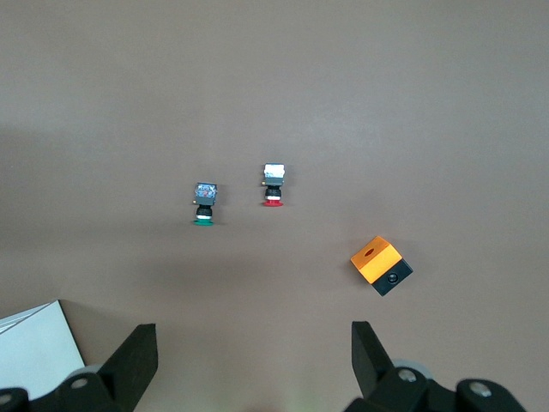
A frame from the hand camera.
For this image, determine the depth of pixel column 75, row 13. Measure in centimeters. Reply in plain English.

Pixel column 75, row 13 appears at a camera distance of 59.5 centimeters.

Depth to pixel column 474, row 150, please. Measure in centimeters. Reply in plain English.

The distance from the camera to pixel column 474, row 150 is 61.7 centimeters.

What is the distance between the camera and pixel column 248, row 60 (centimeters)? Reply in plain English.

The camera is separated from pixel column 248, row 60 by 60.1 centimeters.

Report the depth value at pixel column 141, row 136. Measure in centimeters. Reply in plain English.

Pixel column 141, row 136 is at a depth of 62.2 centimeters.

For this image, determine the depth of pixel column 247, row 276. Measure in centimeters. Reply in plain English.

The depth of pixel column 247, row 276 is 65.3 centimeters.

